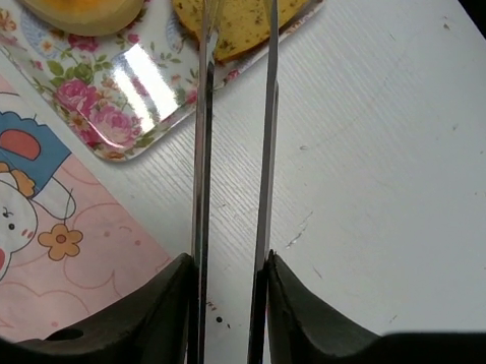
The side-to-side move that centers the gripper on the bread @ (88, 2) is 4 inches left.
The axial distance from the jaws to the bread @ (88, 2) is 7 inches.
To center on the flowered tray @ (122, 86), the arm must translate left.
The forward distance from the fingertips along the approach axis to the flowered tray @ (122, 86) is 7 inches.
